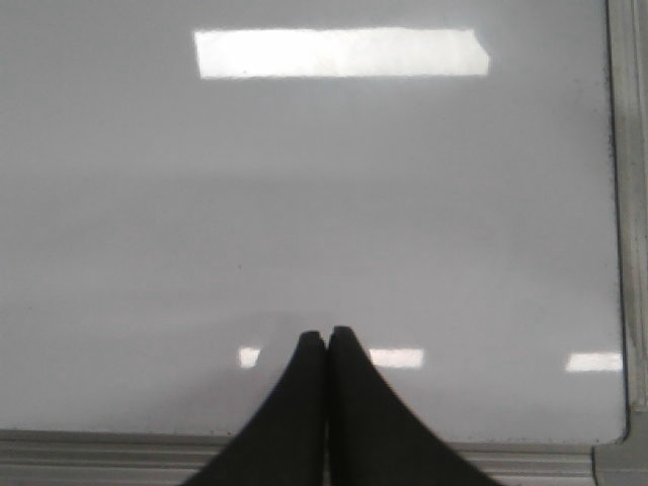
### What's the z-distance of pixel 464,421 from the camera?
5.9 inches

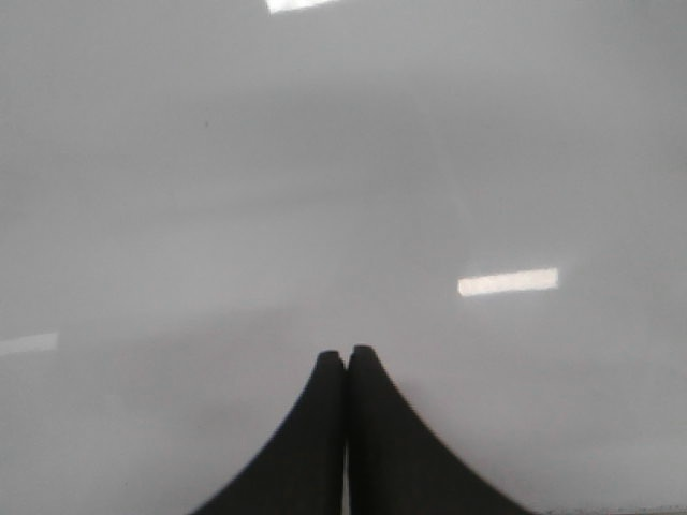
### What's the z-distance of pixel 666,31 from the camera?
6.4 inches

